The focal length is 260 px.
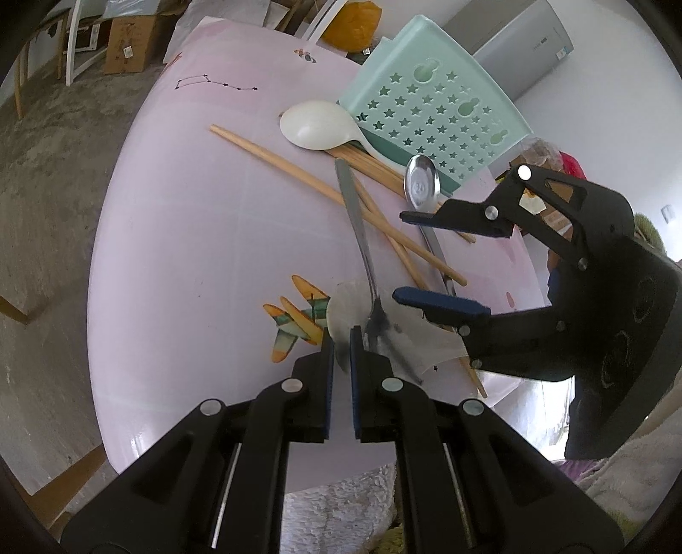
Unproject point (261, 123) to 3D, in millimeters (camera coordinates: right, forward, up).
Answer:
(-65, 179, 118)

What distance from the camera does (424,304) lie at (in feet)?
0.472

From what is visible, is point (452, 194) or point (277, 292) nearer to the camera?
point (277, 292)

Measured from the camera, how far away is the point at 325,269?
152 mm

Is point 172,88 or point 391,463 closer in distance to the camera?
point 391,463

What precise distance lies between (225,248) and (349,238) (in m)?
0.083

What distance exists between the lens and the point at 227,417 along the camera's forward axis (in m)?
0.068

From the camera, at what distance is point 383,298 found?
0.545 ft

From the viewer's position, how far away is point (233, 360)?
103 millimetres

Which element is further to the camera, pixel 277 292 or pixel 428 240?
pixel 428 240

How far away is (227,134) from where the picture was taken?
0.497ft

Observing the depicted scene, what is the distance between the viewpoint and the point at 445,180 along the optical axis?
28.9 centimetres

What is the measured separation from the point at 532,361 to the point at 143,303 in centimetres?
20.1

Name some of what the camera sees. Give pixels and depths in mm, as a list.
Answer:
- wooden chopsticks [281, 160]: 164 mm
- white spoon [318, 126]: 184 mm
- pink counter [179, 239]: 111 mm
- mint basket [431, 115]: 200 mm

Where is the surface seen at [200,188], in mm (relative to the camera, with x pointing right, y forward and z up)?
(-81, 128, 47)

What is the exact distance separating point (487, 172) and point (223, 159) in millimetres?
633

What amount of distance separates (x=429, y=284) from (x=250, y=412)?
16.8cm

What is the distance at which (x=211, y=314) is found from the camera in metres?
0.106
